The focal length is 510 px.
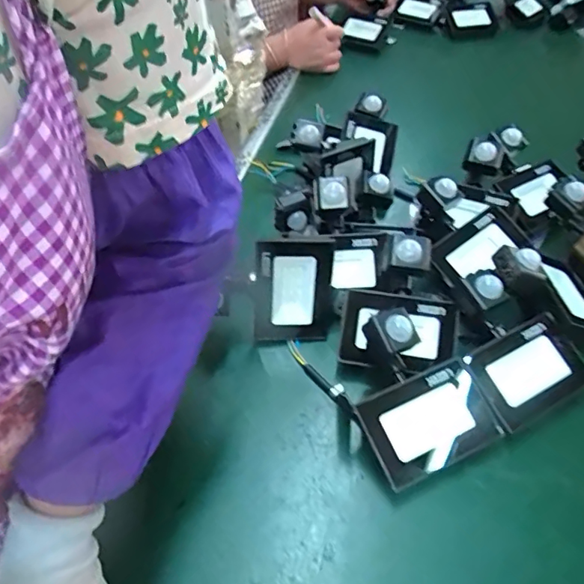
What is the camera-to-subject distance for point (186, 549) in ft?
1.264

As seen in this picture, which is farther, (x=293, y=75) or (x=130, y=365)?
(x=293, y=75)

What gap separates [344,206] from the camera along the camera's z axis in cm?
52.4

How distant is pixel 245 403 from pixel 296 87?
2.243 feet

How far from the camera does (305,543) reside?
15.12 inches

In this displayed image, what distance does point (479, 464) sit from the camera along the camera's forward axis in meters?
0.416

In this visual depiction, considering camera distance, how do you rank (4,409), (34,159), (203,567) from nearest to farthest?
(34,159) → (4,409) → (203,567)

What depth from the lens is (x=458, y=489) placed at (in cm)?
40.8

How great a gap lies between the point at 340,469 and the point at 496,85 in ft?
3.185

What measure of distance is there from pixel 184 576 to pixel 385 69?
3.505 feet

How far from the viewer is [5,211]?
6.45 inches

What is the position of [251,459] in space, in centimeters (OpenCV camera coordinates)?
(-3.5, 14.3, 43.1)

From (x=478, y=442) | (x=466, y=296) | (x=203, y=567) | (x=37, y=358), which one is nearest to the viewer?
(x=37, y=358)

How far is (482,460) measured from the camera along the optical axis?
417 mm

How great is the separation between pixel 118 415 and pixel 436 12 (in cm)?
111.1

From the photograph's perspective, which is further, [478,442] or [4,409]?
[478,442]

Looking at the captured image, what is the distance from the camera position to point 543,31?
3.453 feet

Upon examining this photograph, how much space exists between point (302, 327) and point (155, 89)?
31.0 cm

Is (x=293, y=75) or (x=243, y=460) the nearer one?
(x=243, y=460)

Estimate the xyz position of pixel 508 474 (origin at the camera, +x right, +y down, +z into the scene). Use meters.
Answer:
(0.178, 0.150, 0.415)

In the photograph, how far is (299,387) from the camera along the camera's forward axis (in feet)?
1.575

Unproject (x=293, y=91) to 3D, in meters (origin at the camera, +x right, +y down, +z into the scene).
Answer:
(0.003, -0.372, 0.939)

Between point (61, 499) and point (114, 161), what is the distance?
190 millimetres
